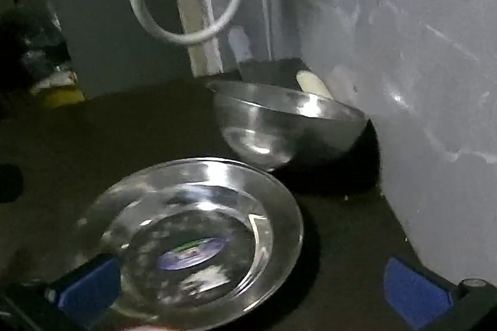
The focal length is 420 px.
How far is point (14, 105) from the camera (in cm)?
155.1
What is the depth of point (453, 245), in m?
0.21
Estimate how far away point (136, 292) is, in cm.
25.6
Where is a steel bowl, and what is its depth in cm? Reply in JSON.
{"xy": [273, 126], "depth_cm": 28.0}
